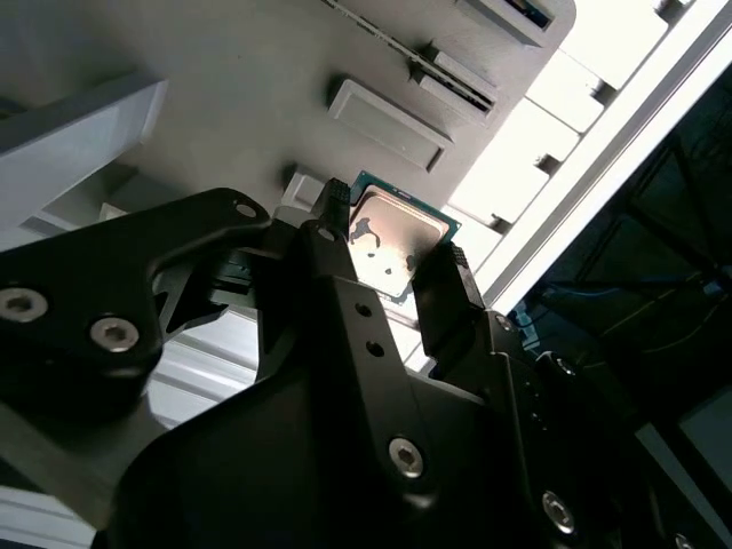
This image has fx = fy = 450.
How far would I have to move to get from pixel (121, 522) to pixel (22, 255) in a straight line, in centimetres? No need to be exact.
around 4 cm
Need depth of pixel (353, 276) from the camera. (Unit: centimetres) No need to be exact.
around 10 cm
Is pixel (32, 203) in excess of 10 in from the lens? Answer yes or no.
no
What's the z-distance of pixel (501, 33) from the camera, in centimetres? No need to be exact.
around 19 cm
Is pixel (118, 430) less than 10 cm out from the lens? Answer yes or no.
yes
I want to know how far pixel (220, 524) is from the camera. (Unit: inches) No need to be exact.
around 2 in
